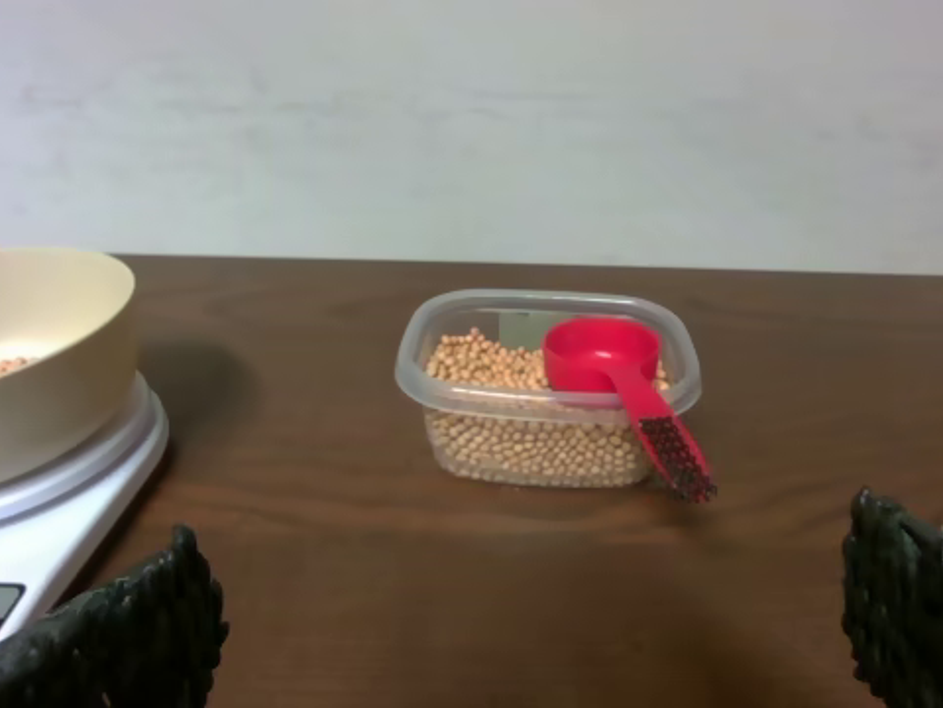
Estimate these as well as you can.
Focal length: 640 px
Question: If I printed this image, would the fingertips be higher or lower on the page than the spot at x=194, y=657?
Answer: higher

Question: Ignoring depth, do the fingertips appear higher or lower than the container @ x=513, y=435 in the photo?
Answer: lower

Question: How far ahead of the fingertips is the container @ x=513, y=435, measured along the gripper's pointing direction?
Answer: ~0.205 m

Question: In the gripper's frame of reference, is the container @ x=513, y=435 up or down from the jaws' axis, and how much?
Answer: 0.102 m down

